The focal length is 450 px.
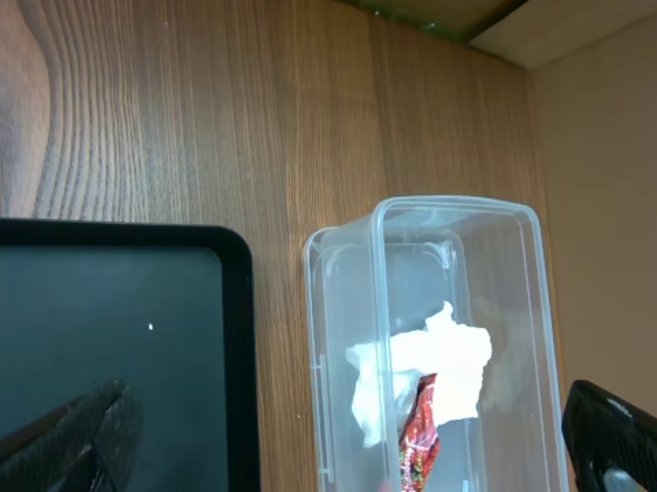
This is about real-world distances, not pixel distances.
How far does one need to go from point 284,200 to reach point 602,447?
1.080 ft

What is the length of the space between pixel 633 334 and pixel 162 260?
499mm

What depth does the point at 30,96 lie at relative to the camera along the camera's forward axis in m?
0.302

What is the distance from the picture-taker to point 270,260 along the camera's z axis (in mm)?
373

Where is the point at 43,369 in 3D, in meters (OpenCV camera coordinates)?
(-0.177, 0.077, 0.283)

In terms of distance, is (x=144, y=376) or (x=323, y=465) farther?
(x=323, y=465)

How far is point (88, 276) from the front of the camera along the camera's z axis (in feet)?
0.994

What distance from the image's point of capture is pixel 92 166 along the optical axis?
0.315 meters

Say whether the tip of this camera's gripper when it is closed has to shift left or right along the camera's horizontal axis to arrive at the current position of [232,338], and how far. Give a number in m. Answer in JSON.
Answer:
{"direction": "left", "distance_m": 0.077}

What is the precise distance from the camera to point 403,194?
1.494 feet

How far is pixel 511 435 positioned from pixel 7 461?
44.8cm

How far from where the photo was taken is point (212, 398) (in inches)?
13.04

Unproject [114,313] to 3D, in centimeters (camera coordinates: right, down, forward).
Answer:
(-14.4, 4.6, 30.7)

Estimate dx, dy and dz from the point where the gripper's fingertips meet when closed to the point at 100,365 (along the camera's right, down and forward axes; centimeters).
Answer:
(-15.4, 4.5, 20.4)

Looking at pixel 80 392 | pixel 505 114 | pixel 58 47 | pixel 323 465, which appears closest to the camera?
pixel 80 392

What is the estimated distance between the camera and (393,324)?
0.425m

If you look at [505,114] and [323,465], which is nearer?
[323,465]

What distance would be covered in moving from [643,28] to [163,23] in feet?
1.654

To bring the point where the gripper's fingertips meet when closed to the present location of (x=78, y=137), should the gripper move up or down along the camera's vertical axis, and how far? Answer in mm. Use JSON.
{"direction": "up", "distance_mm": 109}

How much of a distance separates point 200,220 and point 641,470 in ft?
1.053

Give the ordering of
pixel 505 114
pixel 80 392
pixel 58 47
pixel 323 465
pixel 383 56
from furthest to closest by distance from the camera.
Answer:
pixel 505 114
pixel 383 56
pixel 323 465
pixel 58 47
pixel 80 392

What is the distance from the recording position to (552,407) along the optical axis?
382 mm

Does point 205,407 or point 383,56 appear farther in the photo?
point 383,56

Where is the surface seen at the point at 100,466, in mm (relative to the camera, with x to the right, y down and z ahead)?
(-43, 42, 85)

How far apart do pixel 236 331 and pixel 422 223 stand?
0.186m

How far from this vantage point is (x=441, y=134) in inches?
19.54

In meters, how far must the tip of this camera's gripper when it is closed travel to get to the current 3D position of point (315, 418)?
0.301
